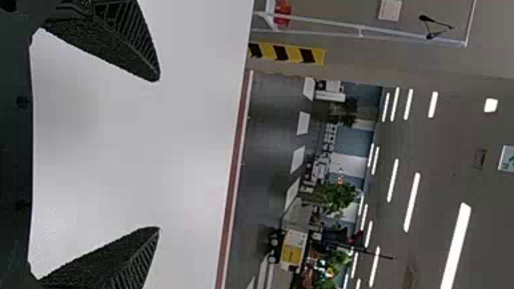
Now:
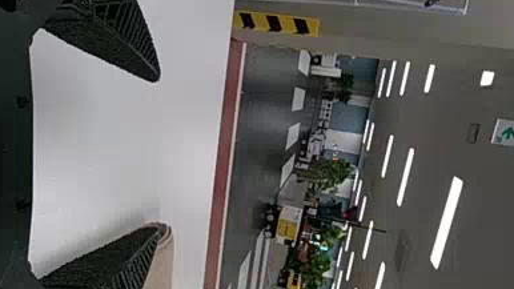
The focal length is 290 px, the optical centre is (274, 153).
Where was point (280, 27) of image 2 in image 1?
[286, 56]
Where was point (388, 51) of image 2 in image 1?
[391, 79]
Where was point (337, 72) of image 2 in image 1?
[341, 97]
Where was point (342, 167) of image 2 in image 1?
[348, 191]
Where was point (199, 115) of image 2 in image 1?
[212, 150]
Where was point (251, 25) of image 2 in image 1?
[258, 55]
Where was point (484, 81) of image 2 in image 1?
[487, 108]
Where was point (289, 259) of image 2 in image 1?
[293, 285]
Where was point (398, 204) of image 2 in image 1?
[405, 230]
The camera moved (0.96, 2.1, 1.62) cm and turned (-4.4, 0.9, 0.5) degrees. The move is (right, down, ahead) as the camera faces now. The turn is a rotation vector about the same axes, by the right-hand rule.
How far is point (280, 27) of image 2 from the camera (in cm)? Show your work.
Match in image 1: (286, 56)
Lens distortion: small
With the camera's turn undone = (286, 56) rotated by (4.4, -0.9, -0.5) degrees = (281, 31)
Parallax in y = 31 − 27 = 4 px, too small to triangulate
Estimated depth ≈ 194.1 cm
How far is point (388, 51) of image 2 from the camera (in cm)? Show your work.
Match in image 1: (391, 79)
Lens distortion: small
With the camera's turn undone = (391, 79) rotated by (4.4, -0.9, -0.5) degrees = (388, 54)
Parallax in y = 54 − 51 = 3 px, too small to triangulate
Estimated depth ≈ 213.0 cm
